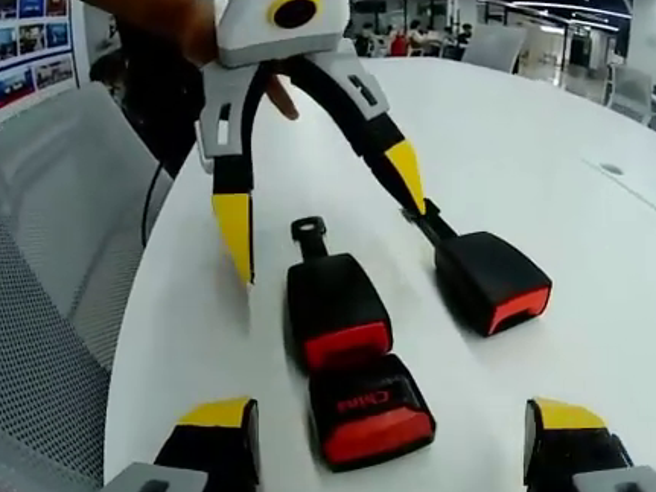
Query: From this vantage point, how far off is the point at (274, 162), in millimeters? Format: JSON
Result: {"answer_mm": 424}
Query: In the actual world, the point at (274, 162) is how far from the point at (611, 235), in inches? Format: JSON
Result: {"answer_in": 16.3}
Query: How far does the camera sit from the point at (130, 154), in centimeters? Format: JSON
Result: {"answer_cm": 36.5}
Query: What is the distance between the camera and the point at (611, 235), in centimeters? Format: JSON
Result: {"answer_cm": 22.5}
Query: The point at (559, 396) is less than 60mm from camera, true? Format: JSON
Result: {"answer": false}
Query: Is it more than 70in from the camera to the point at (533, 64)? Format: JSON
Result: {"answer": true}
